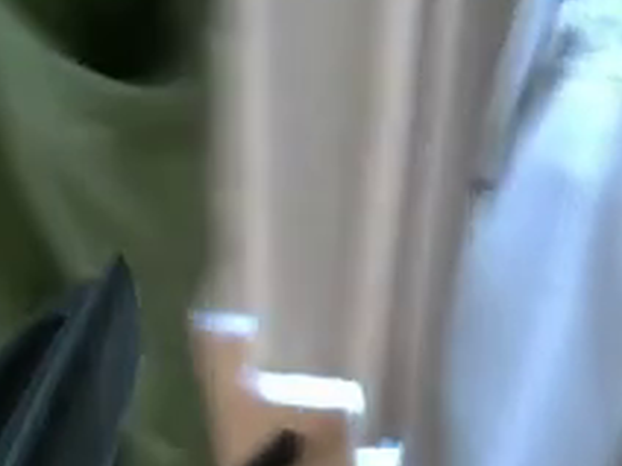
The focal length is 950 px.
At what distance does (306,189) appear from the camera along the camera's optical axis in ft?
3.35

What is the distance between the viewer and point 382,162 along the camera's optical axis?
976 millimetres

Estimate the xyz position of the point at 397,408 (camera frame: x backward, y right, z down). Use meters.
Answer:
(-1.195, 0.111, 0.225)

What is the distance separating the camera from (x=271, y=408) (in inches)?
50.62

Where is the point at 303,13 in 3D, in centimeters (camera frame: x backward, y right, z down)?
(-87.2, -0.4, -19.2)

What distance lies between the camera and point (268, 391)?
1.29 meters

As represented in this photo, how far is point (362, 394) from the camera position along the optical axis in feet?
4.05

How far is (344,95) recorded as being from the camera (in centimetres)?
95.5

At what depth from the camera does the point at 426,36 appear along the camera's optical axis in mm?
852

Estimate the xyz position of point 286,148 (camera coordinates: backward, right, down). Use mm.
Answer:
(-972, -22, -82)

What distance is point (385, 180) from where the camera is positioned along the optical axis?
97.8 centimetres

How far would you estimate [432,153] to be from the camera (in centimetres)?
90.9
